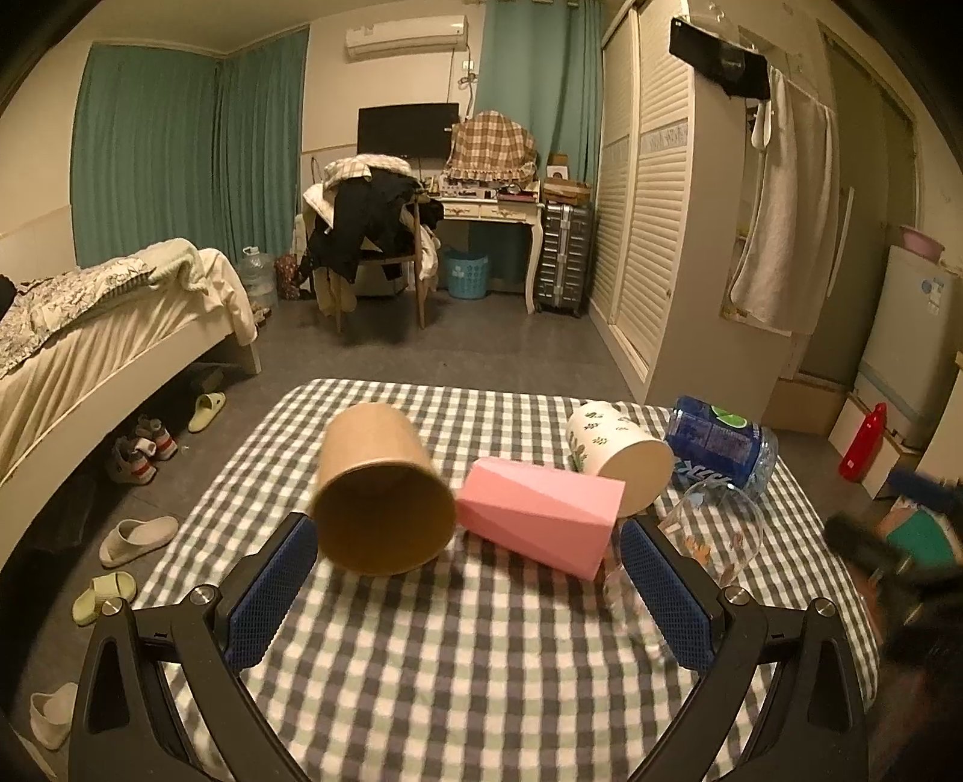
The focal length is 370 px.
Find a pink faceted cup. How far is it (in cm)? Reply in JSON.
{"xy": [539, 515], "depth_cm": 20.1}
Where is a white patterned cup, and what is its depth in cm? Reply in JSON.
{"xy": [620, 452], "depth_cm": 23.2}
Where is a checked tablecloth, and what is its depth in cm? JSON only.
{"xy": [458, 650], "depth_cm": 17.4}
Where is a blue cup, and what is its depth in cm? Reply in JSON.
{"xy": [720, 446], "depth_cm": 26.0}
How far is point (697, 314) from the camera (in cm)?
105.9
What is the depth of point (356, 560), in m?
0.210
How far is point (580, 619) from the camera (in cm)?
19.1
